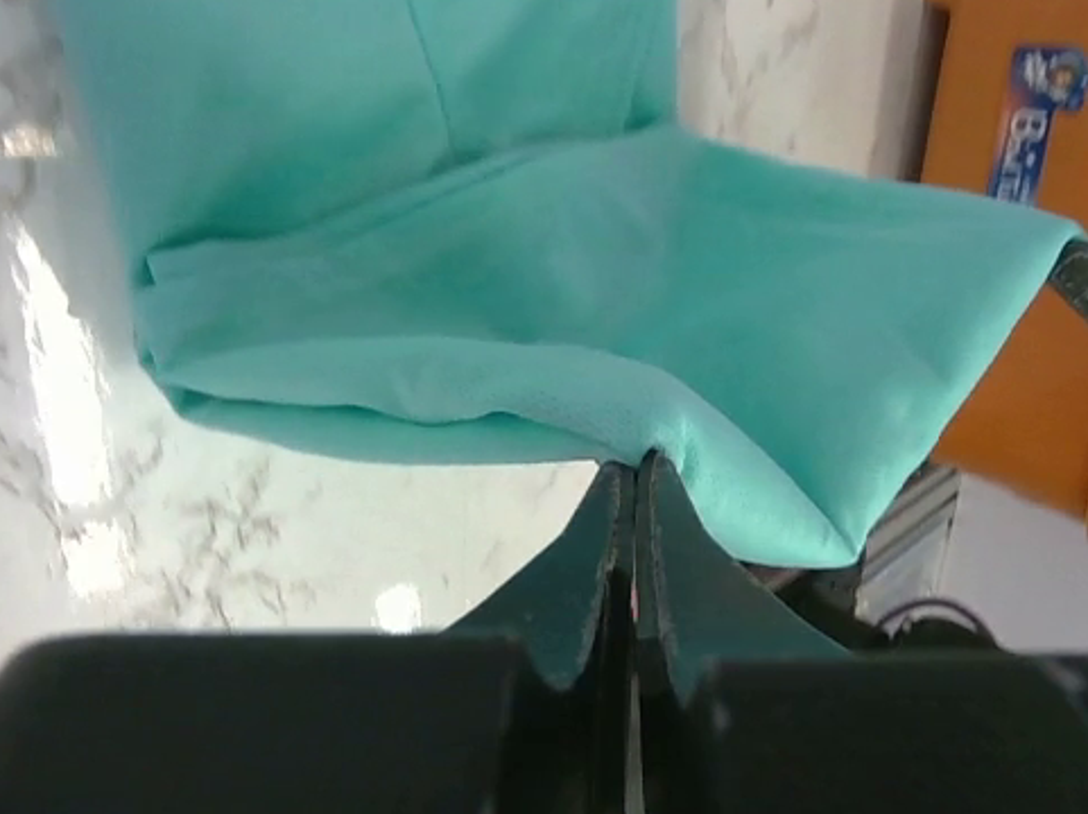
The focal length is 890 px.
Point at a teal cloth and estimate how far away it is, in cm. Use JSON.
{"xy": [428, 227], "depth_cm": 28.2}
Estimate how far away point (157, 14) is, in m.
0.216
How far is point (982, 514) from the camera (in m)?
0.831
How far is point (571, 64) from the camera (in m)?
0.320
